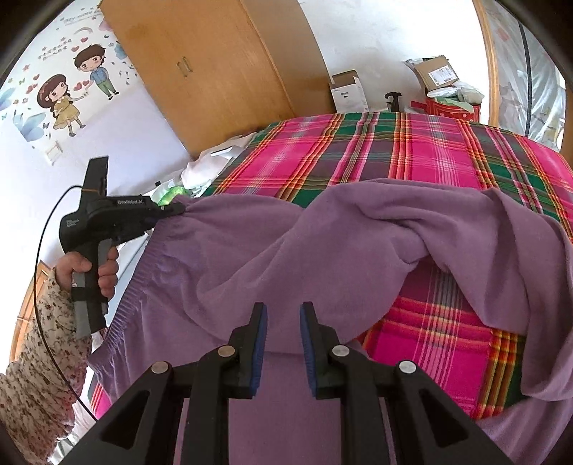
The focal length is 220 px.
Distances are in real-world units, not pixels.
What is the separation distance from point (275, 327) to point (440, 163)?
0.29 m

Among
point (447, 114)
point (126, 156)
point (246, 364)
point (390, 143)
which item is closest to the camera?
point (246, 364)

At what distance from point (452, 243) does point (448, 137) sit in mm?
273

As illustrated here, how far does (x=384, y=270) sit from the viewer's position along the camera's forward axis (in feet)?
0.46

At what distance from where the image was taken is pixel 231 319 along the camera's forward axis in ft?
0.57

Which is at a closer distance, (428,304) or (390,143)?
(428,304)

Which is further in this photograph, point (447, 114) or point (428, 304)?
point (447, 114)

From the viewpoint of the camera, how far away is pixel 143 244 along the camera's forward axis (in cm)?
70.7

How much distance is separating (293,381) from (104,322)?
209 millimetres

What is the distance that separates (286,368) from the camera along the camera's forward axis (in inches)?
5.94

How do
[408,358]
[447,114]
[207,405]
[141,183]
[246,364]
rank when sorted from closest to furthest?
[207,405] < [246,364] < [408,358] < [447,114] < [141,183]

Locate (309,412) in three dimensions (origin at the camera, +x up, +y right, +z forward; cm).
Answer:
(-11.5, 1.8, 12.4)

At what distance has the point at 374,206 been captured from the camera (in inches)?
6.62

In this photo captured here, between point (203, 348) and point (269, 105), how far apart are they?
0.90 meters

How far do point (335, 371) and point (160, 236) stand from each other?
0.941ft

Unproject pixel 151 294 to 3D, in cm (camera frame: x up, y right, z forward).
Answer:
(-5.7, -17.2, 24.3)

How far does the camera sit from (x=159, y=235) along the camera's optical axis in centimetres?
27.4

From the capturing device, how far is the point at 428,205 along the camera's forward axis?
0.475 feet

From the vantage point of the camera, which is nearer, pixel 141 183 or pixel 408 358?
pixel 408 358

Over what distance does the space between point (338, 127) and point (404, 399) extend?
0.44m

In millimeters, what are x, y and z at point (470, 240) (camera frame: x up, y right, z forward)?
(8, 134, 115)

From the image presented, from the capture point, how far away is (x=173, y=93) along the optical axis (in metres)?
0.83

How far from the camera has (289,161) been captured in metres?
0.34
